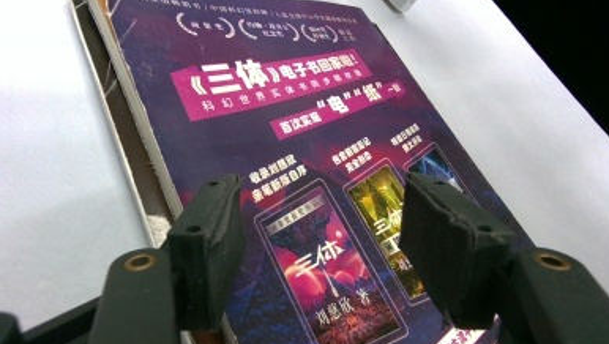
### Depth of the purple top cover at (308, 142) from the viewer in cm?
15.6

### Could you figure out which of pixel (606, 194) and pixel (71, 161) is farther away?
pixel (606, 194)

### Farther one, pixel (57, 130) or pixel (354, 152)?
pixel (354, 152)

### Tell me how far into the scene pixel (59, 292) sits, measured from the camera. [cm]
9.4

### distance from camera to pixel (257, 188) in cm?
13.0

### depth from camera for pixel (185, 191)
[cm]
11.2

